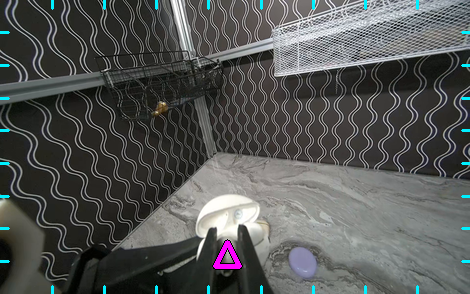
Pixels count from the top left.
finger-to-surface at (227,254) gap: 0.010 m.
